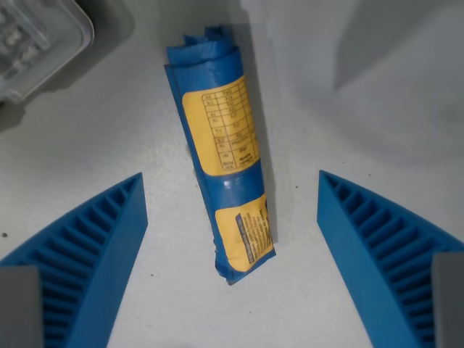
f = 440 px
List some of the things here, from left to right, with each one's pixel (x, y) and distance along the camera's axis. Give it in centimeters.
- clear plastic container: [38, 38], 21.3 cm
- blue folded wrapper: [211, 60], 21.3 cm

